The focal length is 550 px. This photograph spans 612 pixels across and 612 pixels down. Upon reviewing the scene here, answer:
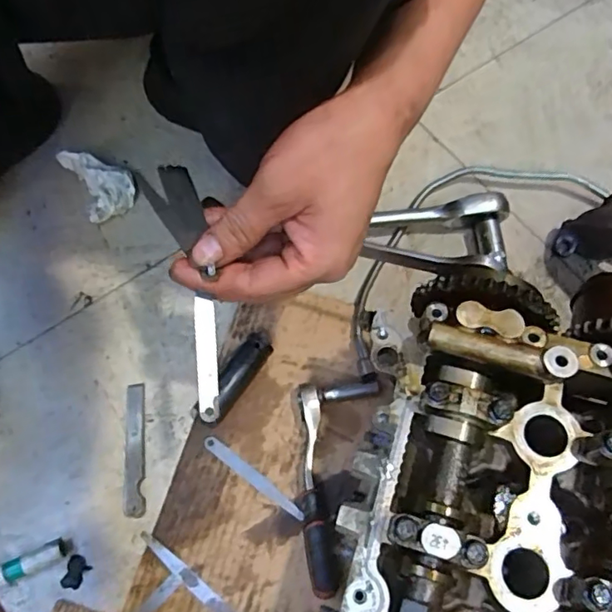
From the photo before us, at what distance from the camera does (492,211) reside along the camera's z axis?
48.9 centimetres

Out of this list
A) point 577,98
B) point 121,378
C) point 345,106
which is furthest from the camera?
point 577,98

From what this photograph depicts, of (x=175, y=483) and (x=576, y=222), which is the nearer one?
(x=175, y=483)

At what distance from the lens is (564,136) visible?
0.542 meters

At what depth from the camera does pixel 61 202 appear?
0.536 m

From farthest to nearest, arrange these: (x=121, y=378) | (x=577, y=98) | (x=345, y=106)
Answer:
1. (x=577, y=98)
2. (x=121, y=378)
3. (x=345, y=106)

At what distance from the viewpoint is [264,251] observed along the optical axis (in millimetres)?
313

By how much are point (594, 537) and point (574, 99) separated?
43.4cm

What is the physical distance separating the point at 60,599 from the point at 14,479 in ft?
0.330

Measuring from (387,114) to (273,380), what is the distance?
256 millimetres

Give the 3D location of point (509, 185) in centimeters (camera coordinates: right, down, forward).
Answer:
(19.7, -11.7, 52.8)

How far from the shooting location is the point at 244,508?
0.419 meters

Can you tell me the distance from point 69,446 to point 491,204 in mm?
416

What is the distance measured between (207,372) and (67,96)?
435 millimetres

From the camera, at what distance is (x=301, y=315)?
18.84 inches

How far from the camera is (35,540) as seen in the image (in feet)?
1.372

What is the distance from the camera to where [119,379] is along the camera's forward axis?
467mm

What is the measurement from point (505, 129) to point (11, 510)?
56.8cm

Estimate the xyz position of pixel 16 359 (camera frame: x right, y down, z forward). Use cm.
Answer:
(-25.5, 4.7, 47.9)

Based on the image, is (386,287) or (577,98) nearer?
(386,287)

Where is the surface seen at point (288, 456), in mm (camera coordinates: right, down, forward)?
(-14, 120, 434)

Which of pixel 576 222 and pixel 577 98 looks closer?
pixel 576 222

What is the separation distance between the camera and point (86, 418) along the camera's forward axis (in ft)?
1.495
